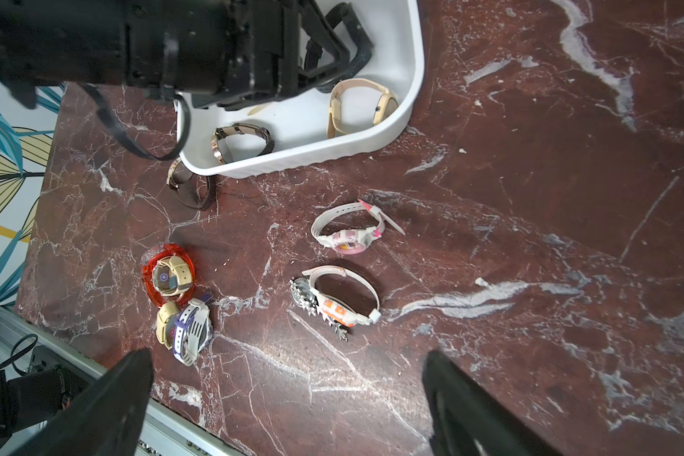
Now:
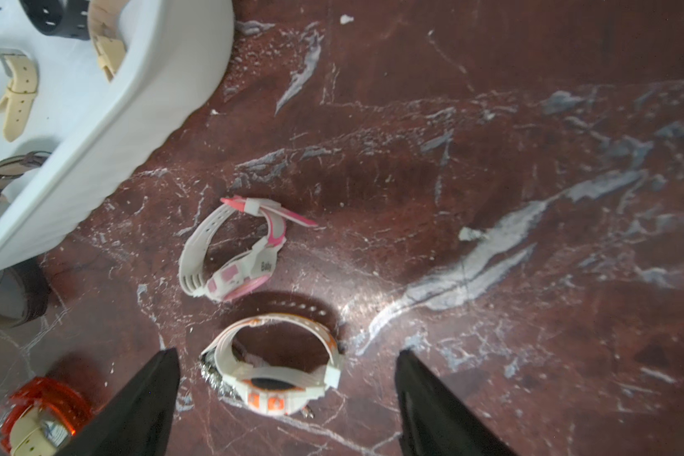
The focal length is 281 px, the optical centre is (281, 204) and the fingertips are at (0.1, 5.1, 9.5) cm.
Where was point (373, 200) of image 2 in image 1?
[436, 241]
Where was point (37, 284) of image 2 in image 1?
[213, 193]
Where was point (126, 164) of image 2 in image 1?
[314, 160]
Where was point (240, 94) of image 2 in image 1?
[390, 156]
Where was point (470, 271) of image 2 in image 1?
[474, 302]
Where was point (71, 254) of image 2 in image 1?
[241, 187]
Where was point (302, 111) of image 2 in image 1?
[419, 180]
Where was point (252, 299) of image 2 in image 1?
[340, 261]
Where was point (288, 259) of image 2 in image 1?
[373, 249]
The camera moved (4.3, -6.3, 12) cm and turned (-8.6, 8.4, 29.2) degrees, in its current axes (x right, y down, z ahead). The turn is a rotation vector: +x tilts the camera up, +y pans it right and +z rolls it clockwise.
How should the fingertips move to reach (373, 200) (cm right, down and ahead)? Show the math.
Same point in image 1: (436, 241)
Lens distortion: small
With the camera's turn undone = (436, 241) rotated by (8.6, -8.4, -29.2) degrees = (377, 133)
Shift in y = 133 − 200 = -67 px
Pixels from centre = 133 − 204 = -71 px
Depth = (focal length × move down − pixels from centre × move ahead) ÷ shift = (281 × (-6.3) − (-71) × 12) ÷ (-67) = (-1770.3 − (-852)) ÷ (-67) = -918.3 ÷ (-67) = 13.7 cm
Right of the camera = (x − centre x) × depth ÷ focal length = (373 − 281) × 13.7 ÷ 281 = 4.5 cm
Down from the camera = (y − centre y) × depth ÷ focal length = (200 − 204) × 13.7 ÷ 281 = -0.2 cm
From the fingertips = (right, down, depth) − fingertips = (4.5, -0.2, 13.7) − (0.1, 5.1, 9.5) = (4.4, -5.3, 4.2) cm
Between the fingers? no
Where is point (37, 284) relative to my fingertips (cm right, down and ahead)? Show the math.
Same point in image 1: (213, 193)
Lens distortion: small
With the camera's turn undone = (213, 193) rotated by (8.6, -8.4, -29.2) degrees = (161, 198)
Shift in x = 161 − 37 = 124 px
Pixels from centre = 161 − 281 = -120 px
Depth = (focal length × move right − pixels from centre × move ahead) ÷ shift = (281 × 4.3 − (-120) × 12) ÷ 124 = (1208.3 − (-1440)) ÷ 124 = 2648.3 ÷ 124 = 21.4 cm
Right of the camera ≈ -18.6 cm
Down from the camera ≈ 5.7 cm
From the fingertips = (right, down, depth) − fingertips = (-18.6, 5.7, 21.4) − (0.1, 5.1, 9.5) = (-18.7, 0.6, 11.9) cm
Between the fingers? no
